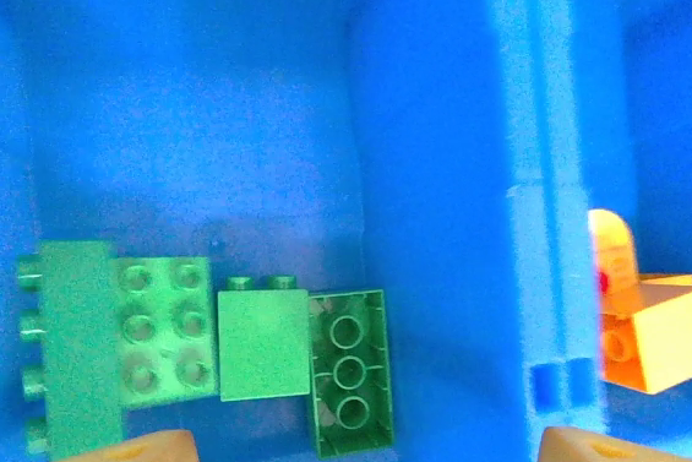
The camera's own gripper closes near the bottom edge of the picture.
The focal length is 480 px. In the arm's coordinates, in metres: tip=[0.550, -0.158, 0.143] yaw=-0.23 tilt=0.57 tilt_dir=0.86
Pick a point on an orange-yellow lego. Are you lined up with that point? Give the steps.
Orange-yellow lego: at (661, 341)
Spot straight below the gripper: (301, 384)
Error right in the picture ≈ 0.132 m
Error up in the picture ≈ 0.014 m
Picture right, in the arm's axes = (cos(yaw), sin(yaw)) = (cos(-0.23), sin(-0.23)) = (0.974, -0.228)
Picture up, in the arm's axes = (-sin(yaw), cos(yaw)) = (0.228, 0.974)
Move = error right × picture right + error up × picture up = 0.132 × (0.974, -0.228) + 0.014 × (0.228, 0.974) = (0.132, -0.016) m
Goal = tip + move = (0.550, -0.158) + (0.132, -0.016) = (0.682, -0.174) m
Length of the move = √(0.132² + (-0.016)²) = 0.133 m
Lined up (within 0.02 m)? 0.133 ≥ 0.02, so no
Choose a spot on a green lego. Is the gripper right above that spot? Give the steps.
Green lego: at (350, 371)
Spot straight below the gripper: (301, 384)
Error right in the picture ≈ 0.022 m
Error up in the picture ≈ 0.001 m
Picture right, in the arm's axes = (cos(yaw), sin(yaw)) = (cos(-0.23), sin(-0.23)) = (0.974, -0.228)
Picture up, in the arm's axes = (-sin(yaw), cos(yaw)) = (0.228, 0.974)
Move = error right × picture right + error up × picture up = 0.022 × (0.974, -0.228) + 0.001 × (0.228, 0.974) = (0.022, -0.004) m
Goal = tip + move = (0.550, -0.158) + (0.022, -0.004) = (0.572, -0.162) m
Length of the move = √(0.022² + (-0.004)²) = 0.022 m
Lined up (within 0.02 m)? 0.022 ≥ 0.02, so no
